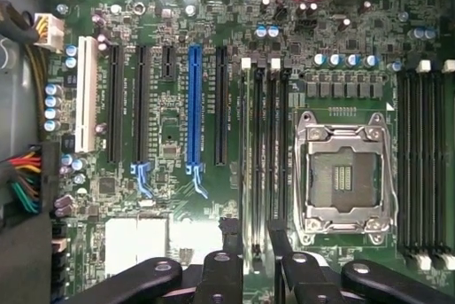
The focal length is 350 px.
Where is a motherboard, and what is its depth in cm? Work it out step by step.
Position in the image: (256, 109)
Endpoints: (62, 153), (451, 143)
Apparent size = √((451 − 62)² + (153 − 143)²) = 389 px
True size ≈ 30.6 cm
Distance = focal length × true size ÷ apparent size = 350 × 30.6 ÷ 389 = 27.5 cm
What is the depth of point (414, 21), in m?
0.282
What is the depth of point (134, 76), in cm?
27.2
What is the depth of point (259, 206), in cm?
27.0
